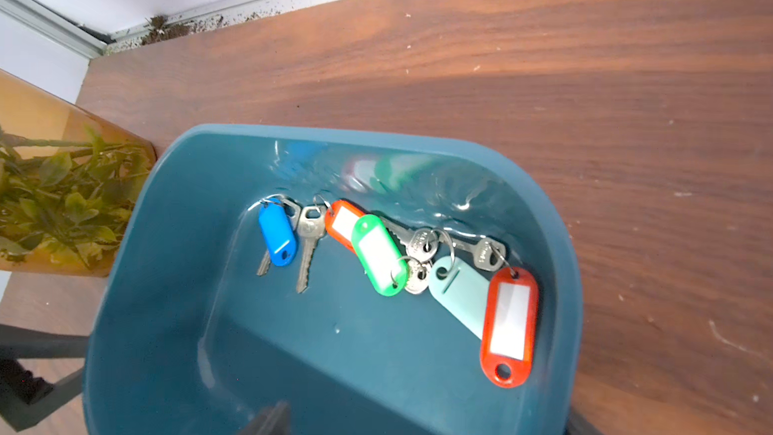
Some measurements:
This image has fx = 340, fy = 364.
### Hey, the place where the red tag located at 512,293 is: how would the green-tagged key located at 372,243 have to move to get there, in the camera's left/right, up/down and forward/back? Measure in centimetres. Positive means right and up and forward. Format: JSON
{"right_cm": 6.3, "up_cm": -1.9, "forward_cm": -3.8}

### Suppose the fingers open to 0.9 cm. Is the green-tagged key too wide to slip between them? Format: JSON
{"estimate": true}

